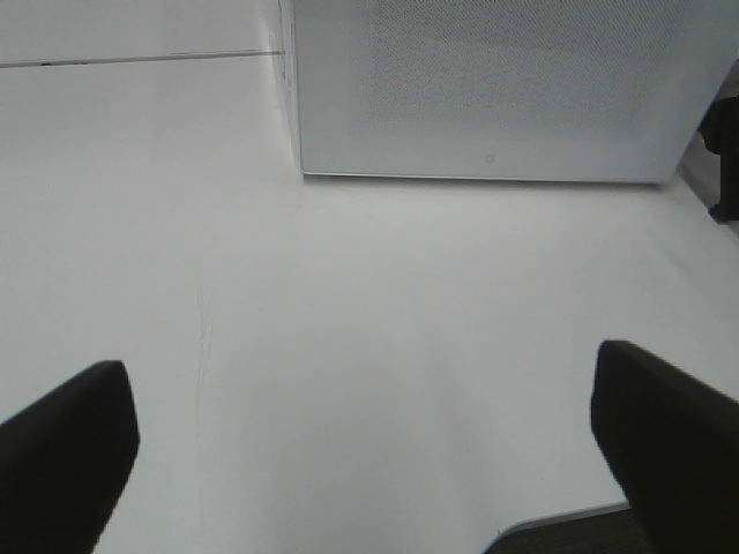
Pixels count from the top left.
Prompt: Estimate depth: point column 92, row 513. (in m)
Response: ~0.103 m

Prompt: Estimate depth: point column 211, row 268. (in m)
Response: ~0.458 m

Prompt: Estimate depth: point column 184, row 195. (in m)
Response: ~0.512 m

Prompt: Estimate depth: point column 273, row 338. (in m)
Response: ~0.416 m

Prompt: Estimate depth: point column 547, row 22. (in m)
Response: ~0.417 m

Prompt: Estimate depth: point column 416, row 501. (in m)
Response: ~0.344 m

